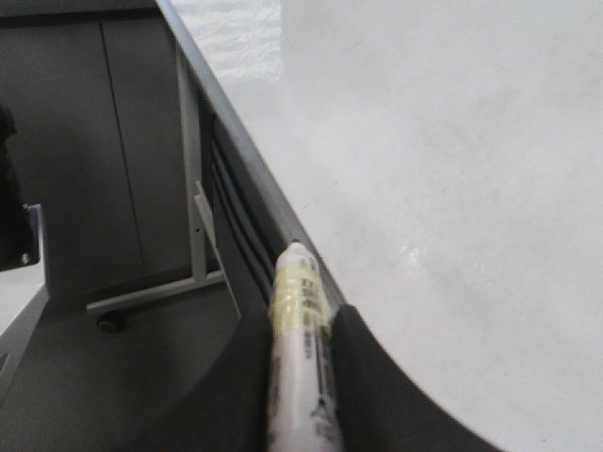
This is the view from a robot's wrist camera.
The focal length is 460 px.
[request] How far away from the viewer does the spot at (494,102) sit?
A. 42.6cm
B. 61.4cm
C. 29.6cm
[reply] C
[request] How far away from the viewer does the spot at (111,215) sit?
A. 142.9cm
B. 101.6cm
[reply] B
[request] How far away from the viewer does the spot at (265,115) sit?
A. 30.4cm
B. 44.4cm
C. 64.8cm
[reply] B
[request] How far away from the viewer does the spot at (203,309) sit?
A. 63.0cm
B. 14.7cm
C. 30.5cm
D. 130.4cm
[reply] D
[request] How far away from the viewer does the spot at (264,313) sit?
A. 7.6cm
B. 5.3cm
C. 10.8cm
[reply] C
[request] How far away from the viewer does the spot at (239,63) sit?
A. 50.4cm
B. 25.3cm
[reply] A
